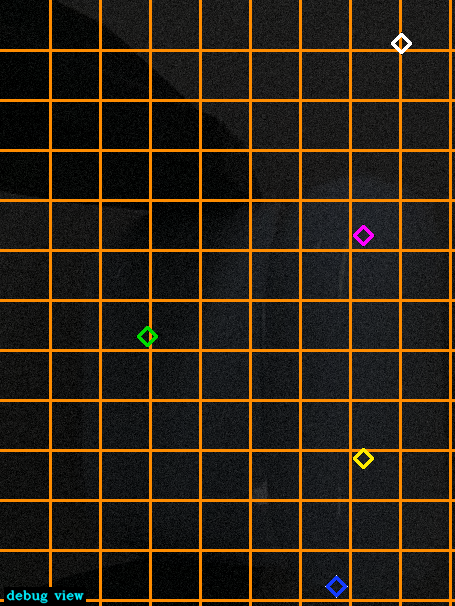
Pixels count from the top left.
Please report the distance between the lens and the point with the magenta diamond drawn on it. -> The distance between the lens and the point with the magenta diamond drawn on it is 0.077 m.
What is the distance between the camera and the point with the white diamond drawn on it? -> The point with the white diamond drawn on it lies at roughly 0.103 m from the camera.
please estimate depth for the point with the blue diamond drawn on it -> From the viewpoint of this photo, the point with the blue diamond drawn on it is 0.077 m away.
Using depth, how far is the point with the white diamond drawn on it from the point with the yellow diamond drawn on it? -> Going straight from the point with the white diamond drawn on it to the point with the yellow diamond drawn on it covers 0.066 m.
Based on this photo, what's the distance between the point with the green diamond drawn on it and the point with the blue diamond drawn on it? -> A string stretched from the point with the green diamond drawn on it to the point with the blue diamond drawn on it would measure 0.039 m.
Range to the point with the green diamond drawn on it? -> The camera depth at the point with the green diamond drawn on it is 0.088 m.
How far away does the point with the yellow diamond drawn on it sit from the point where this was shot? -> In camera coordinates, the point with the yellow diamond drawn on it has a depth of 0.074 m.
